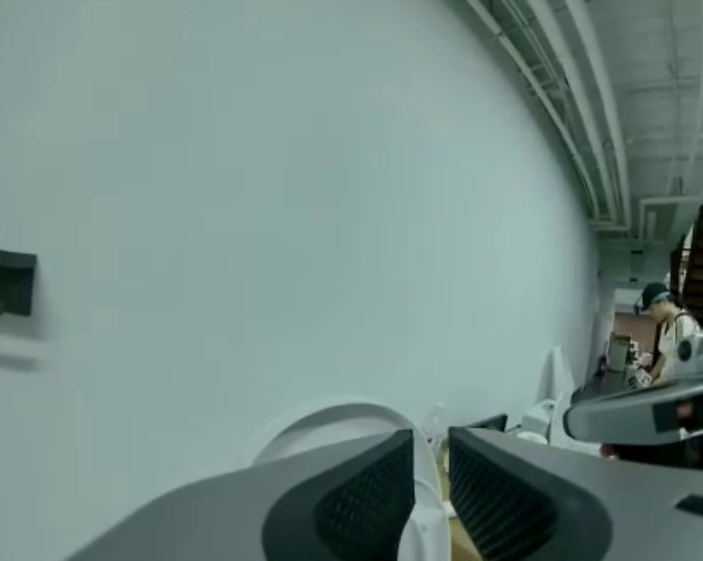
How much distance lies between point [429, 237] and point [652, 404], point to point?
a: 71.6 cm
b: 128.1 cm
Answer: a
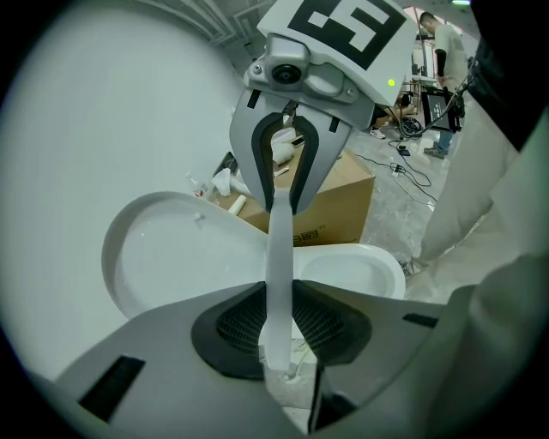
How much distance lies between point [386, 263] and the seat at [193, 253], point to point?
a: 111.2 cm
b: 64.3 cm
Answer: b
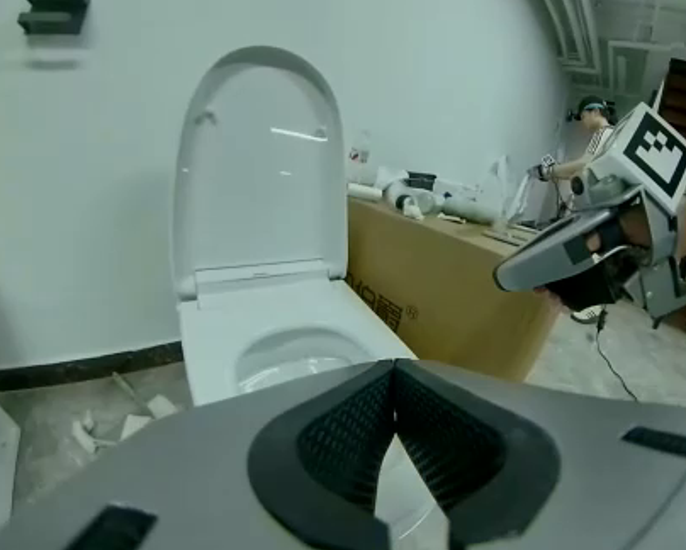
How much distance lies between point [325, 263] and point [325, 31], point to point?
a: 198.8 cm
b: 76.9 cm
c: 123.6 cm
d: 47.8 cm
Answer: b
